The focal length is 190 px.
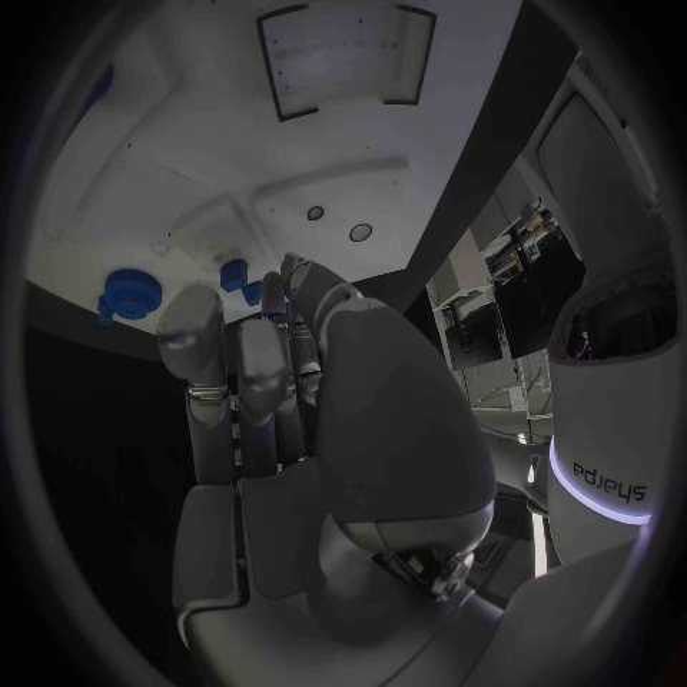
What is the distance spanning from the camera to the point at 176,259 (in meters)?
0.125

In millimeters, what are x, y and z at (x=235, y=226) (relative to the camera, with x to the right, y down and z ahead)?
(-77, -69, 122)

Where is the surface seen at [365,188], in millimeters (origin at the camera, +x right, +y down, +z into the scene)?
(20, -89, 122)

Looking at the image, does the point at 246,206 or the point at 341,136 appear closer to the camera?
the point at 341,136

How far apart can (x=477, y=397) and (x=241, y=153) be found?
398.5cm

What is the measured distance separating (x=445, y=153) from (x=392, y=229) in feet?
0.262

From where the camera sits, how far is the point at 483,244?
80.9 centimetres

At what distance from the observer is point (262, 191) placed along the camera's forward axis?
108mm

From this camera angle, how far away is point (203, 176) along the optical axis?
8.2 centimetres

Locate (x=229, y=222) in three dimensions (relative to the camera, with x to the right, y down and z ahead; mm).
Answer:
(-79, -70, 117)

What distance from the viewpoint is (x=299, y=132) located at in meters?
0.082

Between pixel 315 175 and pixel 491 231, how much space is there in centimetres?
107.2

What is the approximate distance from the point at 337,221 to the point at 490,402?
3.810 metres

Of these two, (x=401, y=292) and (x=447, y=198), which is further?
(x=401, y=292)

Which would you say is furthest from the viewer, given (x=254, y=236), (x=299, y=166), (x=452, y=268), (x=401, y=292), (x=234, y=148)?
(x=452, y=268)

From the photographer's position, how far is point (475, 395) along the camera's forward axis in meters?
2.986

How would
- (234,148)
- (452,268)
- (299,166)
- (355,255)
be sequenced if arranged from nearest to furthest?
1. (234,148)
2. (299,166)
3. (355,255)
4. (452,268)

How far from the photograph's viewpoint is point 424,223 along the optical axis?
0.185 m

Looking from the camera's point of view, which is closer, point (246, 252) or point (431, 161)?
point (431, 161)

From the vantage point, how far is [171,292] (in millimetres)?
155

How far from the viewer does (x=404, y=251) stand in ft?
0.745

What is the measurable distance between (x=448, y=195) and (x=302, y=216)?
14.1 centimetres

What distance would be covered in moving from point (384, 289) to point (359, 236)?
0.565 ft
